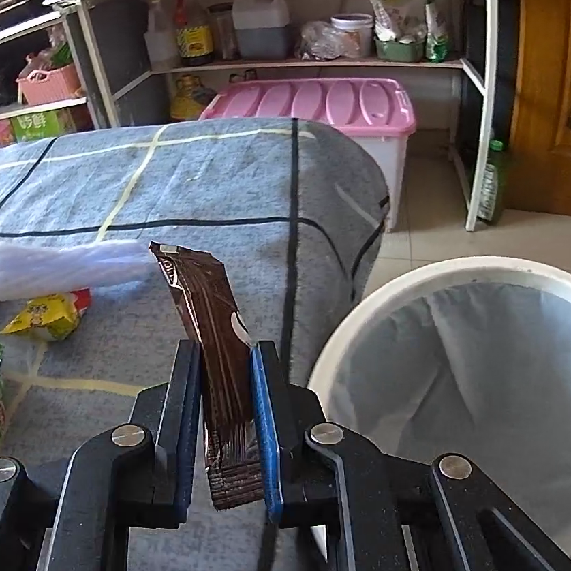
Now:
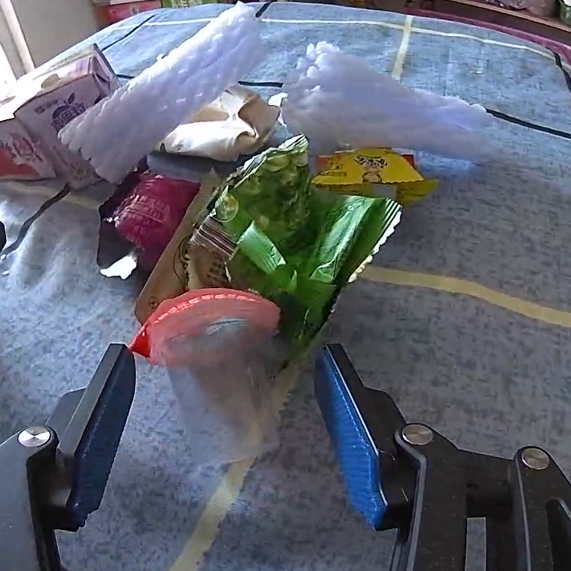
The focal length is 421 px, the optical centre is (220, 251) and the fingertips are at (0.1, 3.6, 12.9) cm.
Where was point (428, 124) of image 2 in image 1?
[79, 270]
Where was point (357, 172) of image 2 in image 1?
[27, 319]
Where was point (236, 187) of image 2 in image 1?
out of view
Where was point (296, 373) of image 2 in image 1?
out of view
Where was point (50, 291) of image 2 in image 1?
out of view
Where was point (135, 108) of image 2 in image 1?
out of view
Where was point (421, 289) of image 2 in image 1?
[73, 390]
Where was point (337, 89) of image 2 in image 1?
[0, 270]
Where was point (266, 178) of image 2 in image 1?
out of view
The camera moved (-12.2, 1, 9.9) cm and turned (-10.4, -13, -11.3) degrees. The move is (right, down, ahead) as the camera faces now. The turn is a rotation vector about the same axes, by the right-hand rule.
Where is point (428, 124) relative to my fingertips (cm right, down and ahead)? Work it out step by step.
Same point in image 1: (79, 270)
Lens distortion: too large to triangulate
Estimated depth ≈ 16.7 cm
Right of the camera ≈ 9.4 cm
Down from the camera ≈ -5.7 cm
From the fingertips = (right, down, depth) - fingertips = (9.4, -5.7, 16.7) - (0.1, 3.6, 12.9) = (9.3, -9.3, 3.8) cm
Between the fingers? no
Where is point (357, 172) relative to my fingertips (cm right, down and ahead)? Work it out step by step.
Same point in image 1: (27, 319)
Lens distortion: too large to triangulate
Estimated depth ≈ 16.5 cm
Right of the camera ≈ 5.6 cm
Down from the camera ≈ -3.2 cm
From the fingertips = (right, down, depth) - fingertips = (5.6, -3.2, 16.5) - (0.1, 3.6, 12.9) = (5.5, -6.8, 3.6) cm
Between the fingers? no
